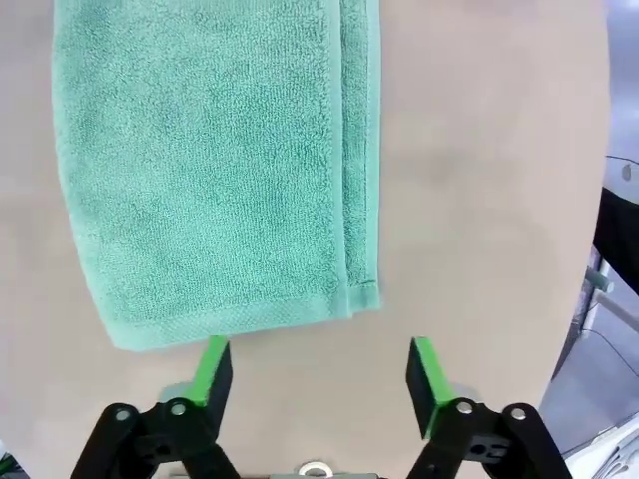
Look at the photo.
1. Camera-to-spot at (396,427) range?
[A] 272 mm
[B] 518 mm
[A]
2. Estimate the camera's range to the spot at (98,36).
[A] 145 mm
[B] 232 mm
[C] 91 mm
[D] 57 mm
[A]
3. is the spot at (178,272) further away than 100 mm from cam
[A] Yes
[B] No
[A]
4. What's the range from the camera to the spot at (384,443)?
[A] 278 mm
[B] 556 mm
[A]
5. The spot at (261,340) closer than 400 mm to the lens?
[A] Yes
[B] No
[A]
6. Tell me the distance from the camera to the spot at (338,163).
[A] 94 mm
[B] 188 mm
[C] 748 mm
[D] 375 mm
[B]
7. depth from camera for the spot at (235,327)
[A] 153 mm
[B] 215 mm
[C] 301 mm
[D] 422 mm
[B]
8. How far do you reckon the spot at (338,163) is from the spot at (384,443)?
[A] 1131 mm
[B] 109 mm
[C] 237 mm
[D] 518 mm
[C]
